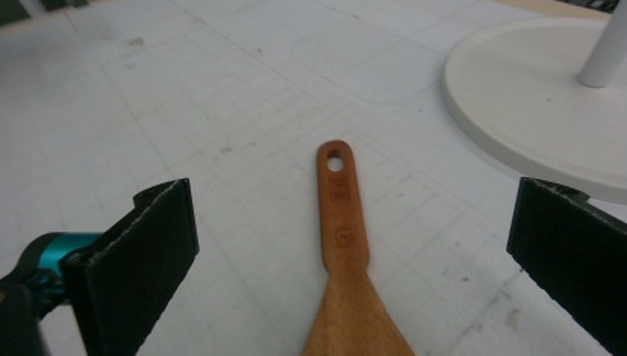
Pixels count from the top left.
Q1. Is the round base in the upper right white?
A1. Yes, it is white.

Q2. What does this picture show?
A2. A brown spatula-like utensil lies on a pale, marked surface between two black gripper fingers, with a round white base behind it.

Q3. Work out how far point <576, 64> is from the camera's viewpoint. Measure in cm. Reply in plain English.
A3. Roughly 24.9 cm from the viewpoint.

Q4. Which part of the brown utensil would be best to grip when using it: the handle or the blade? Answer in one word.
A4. Handle

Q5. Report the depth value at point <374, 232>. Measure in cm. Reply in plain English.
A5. The depth is 18.4 cm.

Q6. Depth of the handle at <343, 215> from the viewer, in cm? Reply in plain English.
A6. The camera is 18.5 cm from the handle at <343, 215>.

